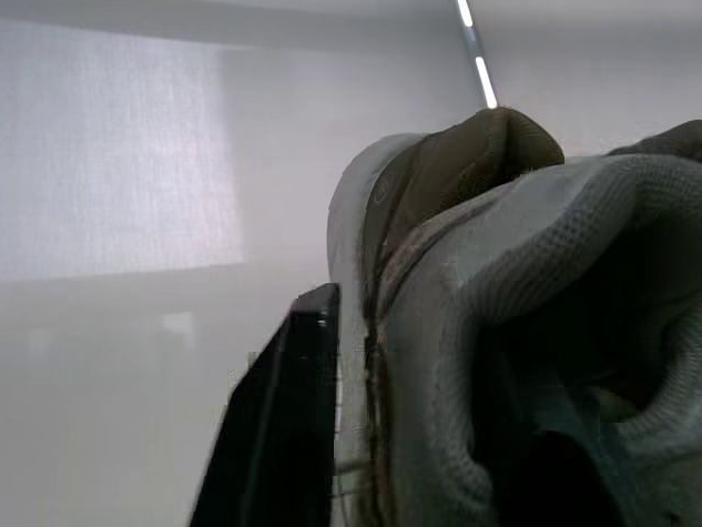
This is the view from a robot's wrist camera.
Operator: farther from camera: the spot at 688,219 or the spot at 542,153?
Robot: the spot at 542,153
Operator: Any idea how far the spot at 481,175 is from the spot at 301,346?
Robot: approx. 56 millimeters
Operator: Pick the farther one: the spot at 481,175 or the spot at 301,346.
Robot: the spot at 481,175
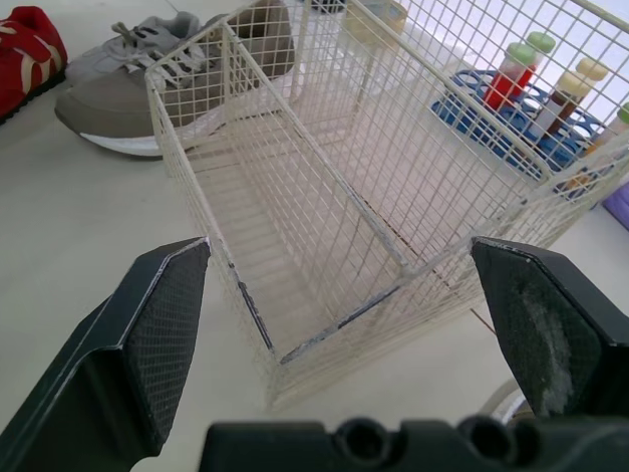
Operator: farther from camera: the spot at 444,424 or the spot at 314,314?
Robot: the spot at 314,314
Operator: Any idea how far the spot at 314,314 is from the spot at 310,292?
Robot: approx. 20 millimeters
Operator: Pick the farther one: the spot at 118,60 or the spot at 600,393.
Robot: the spot at 118,60
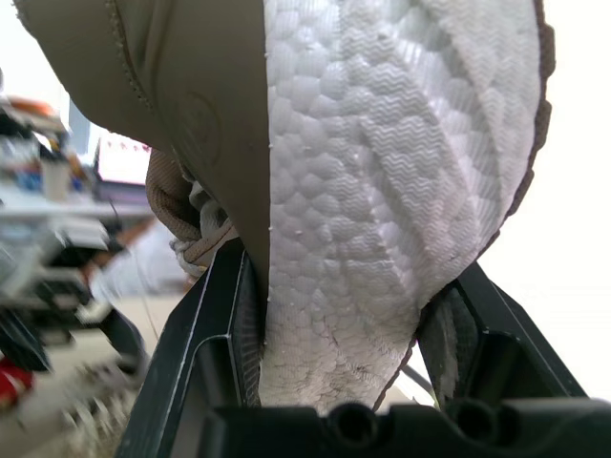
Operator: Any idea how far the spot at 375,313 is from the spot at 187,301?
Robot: approx. 35 millimeters
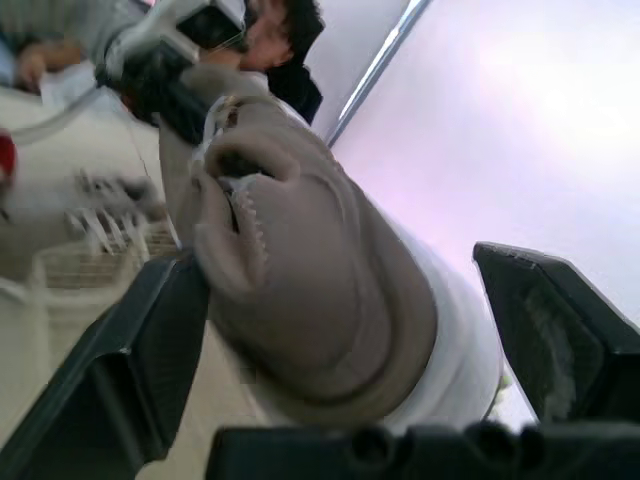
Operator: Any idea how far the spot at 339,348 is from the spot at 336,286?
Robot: approx. 15 millimeters
